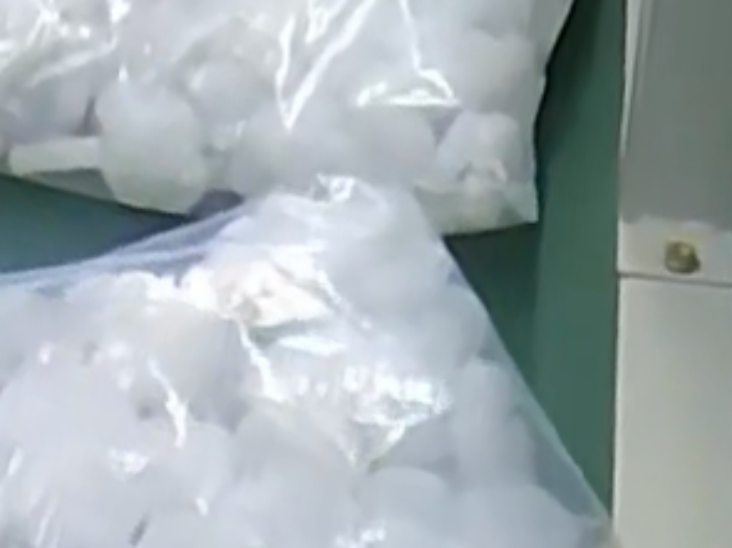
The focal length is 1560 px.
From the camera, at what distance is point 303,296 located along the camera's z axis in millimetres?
438

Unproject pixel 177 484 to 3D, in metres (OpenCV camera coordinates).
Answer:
(-0.046, 0.052, 0.385)

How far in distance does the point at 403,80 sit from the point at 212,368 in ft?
0.44

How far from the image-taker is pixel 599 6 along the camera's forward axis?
2.032 ft

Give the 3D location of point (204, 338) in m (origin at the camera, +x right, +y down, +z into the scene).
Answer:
(-0.044, 0.018, 0.428)

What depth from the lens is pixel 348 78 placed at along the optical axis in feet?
1.69

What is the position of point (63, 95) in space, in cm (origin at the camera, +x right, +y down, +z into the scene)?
(-10.7, -6.3, 54.6)

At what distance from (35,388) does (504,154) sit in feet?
0.56

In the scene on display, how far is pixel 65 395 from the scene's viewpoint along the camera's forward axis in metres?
0.40

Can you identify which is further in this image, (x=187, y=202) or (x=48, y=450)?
(x=187, y=202)

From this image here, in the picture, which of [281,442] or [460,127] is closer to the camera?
[281,442]

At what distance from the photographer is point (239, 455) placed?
1.298ft

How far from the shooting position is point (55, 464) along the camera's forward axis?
380 mm

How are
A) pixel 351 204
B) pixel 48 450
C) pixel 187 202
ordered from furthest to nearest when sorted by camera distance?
pixel 187 202
pixel 351 204
pixel 48 450

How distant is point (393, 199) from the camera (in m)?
0.49

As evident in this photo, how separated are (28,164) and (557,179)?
19.6cm

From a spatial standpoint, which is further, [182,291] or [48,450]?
[182,291]

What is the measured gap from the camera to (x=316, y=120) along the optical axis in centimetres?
51.4

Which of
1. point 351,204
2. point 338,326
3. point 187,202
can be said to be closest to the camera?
point 338,326

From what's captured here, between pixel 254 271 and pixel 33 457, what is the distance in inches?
3.72

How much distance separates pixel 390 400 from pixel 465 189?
98 mm

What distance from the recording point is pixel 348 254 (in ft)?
1.51

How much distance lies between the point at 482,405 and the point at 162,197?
0.15 meters
